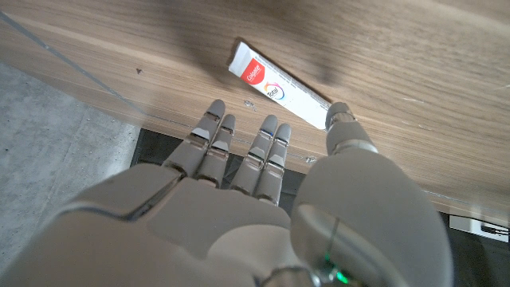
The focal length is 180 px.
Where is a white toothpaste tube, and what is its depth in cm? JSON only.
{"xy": [250, 67], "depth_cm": 13.8}
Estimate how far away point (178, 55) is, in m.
0.165
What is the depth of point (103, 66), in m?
0.231
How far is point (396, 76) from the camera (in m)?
0.120
